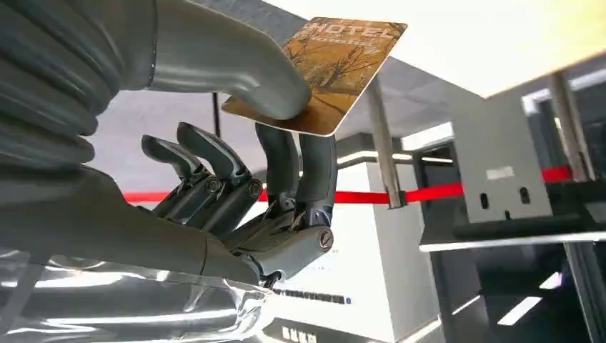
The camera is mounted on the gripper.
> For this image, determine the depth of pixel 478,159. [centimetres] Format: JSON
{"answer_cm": 92.3}
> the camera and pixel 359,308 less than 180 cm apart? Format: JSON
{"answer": false}
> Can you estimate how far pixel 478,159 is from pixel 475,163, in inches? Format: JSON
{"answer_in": 0.6}
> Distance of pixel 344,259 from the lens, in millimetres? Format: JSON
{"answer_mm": 3043}
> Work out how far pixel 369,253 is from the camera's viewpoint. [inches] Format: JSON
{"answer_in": 113.4}
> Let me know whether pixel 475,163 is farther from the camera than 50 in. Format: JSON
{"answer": false}
